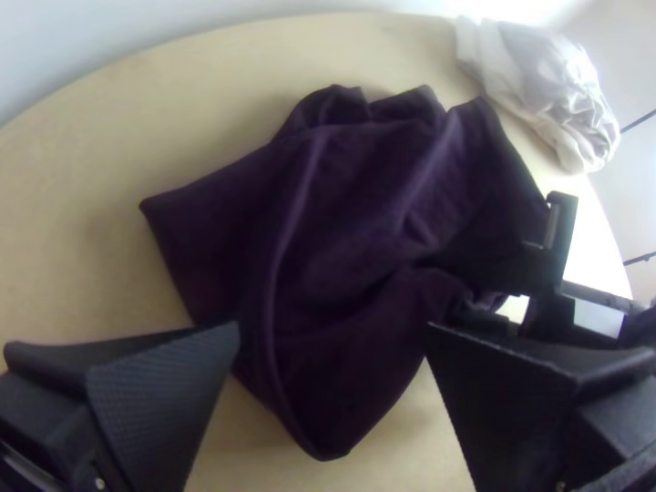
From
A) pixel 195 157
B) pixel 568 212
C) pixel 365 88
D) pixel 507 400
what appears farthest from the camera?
pixel 365 88

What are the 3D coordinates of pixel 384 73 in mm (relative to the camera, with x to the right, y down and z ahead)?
(59, -182, 292)

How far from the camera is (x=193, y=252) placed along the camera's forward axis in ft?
0.560

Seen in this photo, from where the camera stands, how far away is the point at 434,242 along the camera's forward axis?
185 millimetres

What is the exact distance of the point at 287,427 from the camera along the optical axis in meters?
0.149

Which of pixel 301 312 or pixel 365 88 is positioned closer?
pixel 301 312

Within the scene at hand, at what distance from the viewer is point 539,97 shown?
308mm

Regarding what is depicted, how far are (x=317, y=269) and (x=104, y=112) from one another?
20.6 centimetres

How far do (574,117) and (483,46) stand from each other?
0.167 meters

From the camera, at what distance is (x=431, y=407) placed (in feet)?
0.692

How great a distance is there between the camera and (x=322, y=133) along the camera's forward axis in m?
0.185

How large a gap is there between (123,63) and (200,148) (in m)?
0.127

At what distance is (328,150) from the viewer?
0.609 ft

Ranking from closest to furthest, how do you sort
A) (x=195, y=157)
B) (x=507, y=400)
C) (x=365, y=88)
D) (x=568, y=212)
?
(x=507, y=400), (x=568, y=212), (x=195, y=157), (x=365, y=88)

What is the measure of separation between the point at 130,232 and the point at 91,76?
161mm

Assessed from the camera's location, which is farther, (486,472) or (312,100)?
(312,100)

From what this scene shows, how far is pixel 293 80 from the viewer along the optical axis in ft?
0.815

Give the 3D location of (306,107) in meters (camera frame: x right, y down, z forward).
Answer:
(-0.016, -0.102, 0.215)

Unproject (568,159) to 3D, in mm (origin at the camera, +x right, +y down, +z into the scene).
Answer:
(379, -138, 375)

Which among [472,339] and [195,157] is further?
[195,157]

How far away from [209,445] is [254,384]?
54 millimetres

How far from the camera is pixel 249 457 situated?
0.523ft

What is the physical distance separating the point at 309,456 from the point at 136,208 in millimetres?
198
